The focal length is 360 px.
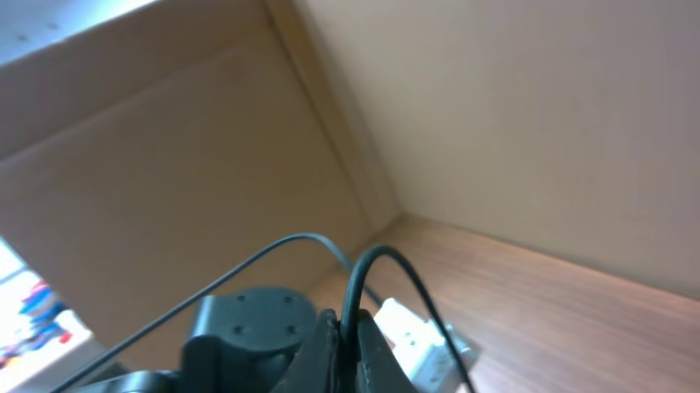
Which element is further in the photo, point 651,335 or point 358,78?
point 358,78

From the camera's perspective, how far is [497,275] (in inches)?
27.85

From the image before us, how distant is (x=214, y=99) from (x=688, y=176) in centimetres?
82.0

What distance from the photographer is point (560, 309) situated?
585 mm

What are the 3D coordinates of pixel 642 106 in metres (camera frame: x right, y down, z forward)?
(0.359, -0.108, 0.425)

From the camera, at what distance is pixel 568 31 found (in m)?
0.438

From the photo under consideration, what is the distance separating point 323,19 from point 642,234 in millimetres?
742

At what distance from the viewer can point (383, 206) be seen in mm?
1042

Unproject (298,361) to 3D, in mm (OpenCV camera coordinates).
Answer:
(-9, 31, 65)

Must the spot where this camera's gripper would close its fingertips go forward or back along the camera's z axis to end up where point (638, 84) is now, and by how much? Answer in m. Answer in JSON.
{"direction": "forward", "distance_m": 0.321}

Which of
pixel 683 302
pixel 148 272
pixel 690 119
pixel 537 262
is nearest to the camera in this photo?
pixel 690 119

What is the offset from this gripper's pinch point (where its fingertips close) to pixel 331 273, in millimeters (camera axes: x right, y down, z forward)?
(-40, 179, 875)

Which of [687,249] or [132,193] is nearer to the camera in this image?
[687,249]

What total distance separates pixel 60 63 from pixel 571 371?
3.303ft

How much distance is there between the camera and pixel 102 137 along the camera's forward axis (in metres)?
0.712

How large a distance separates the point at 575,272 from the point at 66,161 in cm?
99.0

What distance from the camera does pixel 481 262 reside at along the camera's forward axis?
0.757 meters

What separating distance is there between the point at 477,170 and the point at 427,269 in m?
0.253

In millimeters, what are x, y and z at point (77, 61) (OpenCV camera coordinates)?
(-516, -257, 673)

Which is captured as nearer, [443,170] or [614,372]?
[614,372]

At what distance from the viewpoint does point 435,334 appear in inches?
8.37

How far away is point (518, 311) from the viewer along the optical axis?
0.616 m

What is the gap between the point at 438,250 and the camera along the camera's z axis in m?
0.856

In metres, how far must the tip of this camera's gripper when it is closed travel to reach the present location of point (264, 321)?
0.113

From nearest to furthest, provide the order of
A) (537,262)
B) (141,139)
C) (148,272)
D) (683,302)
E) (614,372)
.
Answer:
(614,372) → (683,302) → (537,262) → (141,139) → (148,272)

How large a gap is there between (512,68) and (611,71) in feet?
0.428

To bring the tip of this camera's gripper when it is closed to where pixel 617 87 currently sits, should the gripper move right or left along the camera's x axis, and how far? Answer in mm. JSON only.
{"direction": "right", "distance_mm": 336}
